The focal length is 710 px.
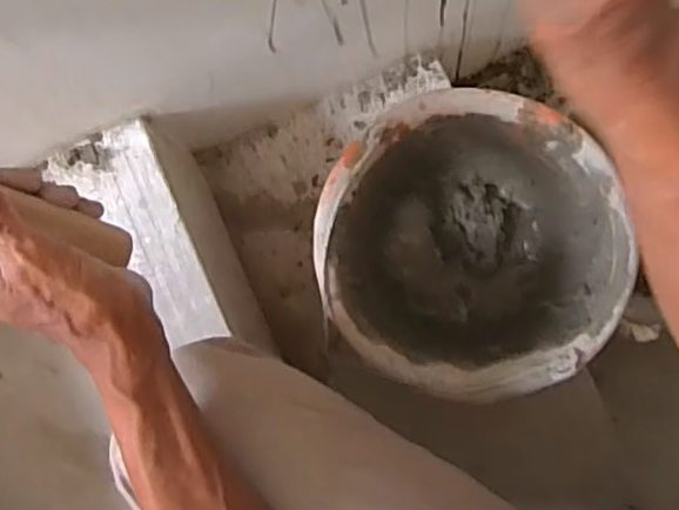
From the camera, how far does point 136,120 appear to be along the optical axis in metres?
0.606

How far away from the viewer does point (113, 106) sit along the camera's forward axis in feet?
1.907

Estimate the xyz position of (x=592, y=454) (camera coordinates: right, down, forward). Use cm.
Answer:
(24.9, 19.5, 69.4)

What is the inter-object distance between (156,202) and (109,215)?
0.042 metres

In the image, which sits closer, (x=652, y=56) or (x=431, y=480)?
(x=652, y=56)

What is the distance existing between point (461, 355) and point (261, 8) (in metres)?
0.383

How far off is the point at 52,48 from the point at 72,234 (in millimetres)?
158

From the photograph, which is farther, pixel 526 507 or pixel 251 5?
pixel 526 507

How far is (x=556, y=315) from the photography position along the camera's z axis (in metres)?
0.618

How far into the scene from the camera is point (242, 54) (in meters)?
0.585

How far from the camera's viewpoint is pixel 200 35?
534 mm

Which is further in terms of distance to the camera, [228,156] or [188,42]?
[228,156]

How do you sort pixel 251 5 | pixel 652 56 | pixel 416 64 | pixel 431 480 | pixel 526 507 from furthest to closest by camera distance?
pixel 416 64 > pixel 526 507 > pixel 251 5 > pixel 431 480 > pixel 652 56

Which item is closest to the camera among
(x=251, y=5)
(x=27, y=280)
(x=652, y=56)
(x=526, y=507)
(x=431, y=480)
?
(x=652, y=56)

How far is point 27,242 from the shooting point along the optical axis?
1.128ft

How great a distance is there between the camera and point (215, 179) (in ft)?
2.514

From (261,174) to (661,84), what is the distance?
20.55 inches

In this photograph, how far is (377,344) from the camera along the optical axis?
57.5 cm

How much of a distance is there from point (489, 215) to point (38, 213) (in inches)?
17.15

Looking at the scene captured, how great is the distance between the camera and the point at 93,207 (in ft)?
1.358

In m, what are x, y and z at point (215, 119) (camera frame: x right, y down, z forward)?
(-0.122, -0.133, 0.695)

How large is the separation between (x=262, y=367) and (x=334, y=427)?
62 mm

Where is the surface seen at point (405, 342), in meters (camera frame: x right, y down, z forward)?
(0.067, 0.088, 0.710)
